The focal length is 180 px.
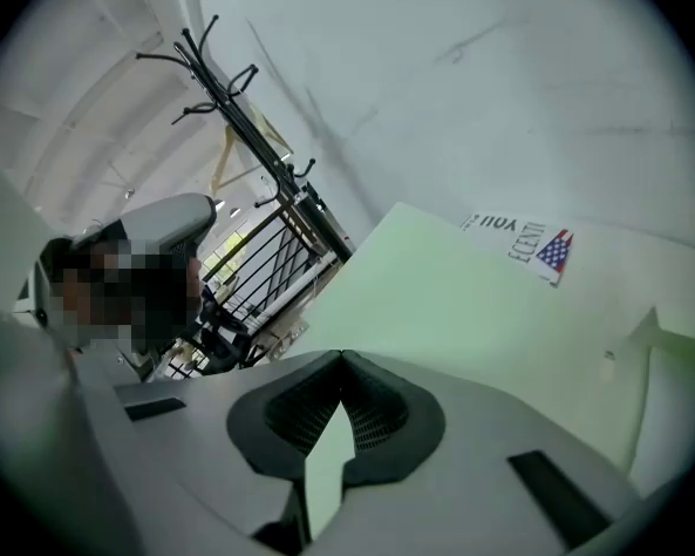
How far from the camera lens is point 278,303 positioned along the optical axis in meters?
2.433

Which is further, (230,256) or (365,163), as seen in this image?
(230,256)

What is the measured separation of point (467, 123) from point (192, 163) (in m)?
5.764

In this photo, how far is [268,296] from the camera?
2.505 m

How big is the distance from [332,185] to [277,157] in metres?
0.403

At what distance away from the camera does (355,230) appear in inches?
39.62

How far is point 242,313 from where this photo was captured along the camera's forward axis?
2429mm

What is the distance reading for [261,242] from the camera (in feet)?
7.167

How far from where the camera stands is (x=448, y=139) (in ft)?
0.833

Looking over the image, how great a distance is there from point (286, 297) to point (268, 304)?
0.383m

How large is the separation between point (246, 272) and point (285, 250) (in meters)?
0.642

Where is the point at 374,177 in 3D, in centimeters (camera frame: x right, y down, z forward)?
(9.0, -32.2, 52.1)

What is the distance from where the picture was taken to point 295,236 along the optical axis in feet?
7.540

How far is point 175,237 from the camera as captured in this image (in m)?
0.080

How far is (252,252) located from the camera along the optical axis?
2195 millimetres

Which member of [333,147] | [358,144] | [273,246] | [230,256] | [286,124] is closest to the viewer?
[358,144]

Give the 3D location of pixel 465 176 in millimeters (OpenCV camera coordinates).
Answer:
(240, -198, 288)

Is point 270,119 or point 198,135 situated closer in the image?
point 270,119

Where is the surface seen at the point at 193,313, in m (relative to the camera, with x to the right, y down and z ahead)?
(-0.128, 0.032, 0.120)

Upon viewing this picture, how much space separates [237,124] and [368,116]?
380 mm

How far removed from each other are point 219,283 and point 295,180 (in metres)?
2.113

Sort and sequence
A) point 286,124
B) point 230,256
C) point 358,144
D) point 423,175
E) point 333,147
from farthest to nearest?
point 230,256 → point 286,124 → point 333,147 → point 358,144 → point 423,175

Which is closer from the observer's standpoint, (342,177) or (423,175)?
(423,175)
